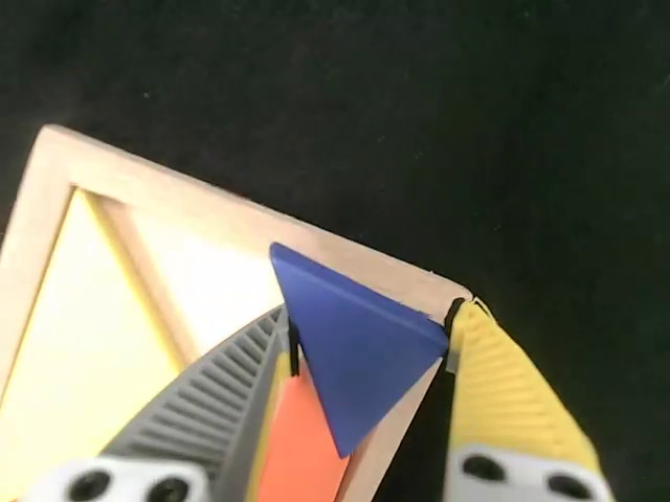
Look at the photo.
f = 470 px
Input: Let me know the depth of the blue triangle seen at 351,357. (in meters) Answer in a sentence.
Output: The camera sees the blue triangle seen at 351,357 at a depth of 0.121m.
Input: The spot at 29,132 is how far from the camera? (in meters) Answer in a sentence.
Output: The spot at 29,132 lies at roughly 0.116m from the camera.
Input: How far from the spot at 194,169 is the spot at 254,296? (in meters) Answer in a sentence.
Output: From the spot at 254,296 to the spot at 194,169 it is 0.039m.
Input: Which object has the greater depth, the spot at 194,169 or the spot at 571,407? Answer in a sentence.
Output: Of the spot at 194,169 and the spot at 571,407, the one sitting further away is the spot at 571,407.
